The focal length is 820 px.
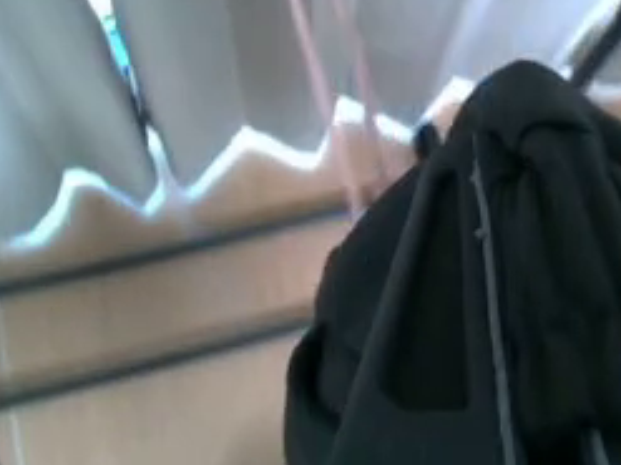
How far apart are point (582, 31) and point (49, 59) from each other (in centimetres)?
68.6

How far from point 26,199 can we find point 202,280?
0.270 metres

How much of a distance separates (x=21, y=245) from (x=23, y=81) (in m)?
0.339

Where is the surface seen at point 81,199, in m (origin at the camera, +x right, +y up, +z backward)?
(-0.340, 0.052, -1.328)

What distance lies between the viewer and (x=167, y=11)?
881 millimetres

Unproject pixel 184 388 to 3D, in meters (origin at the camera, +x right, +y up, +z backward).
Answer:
(-0.174, -0.224, -1.245)

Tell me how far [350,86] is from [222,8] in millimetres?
355

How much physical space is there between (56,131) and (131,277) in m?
0.254

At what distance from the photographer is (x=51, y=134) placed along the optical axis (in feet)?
3.839

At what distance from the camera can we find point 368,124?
136.8 centimetres

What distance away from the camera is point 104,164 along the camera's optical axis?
1.227 meters

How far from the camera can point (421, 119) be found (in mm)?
1323

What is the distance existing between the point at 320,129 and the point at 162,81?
0.364 m

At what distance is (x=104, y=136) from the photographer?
44.10 inches

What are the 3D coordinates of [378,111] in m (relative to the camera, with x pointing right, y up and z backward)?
(0.115, 0.198, -1.337)

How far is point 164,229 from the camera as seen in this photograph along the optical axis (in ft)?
4.317

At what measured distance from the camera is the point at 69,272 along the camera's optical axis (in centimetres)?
129.2

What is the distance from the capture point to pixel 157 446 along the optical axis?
4.004ft
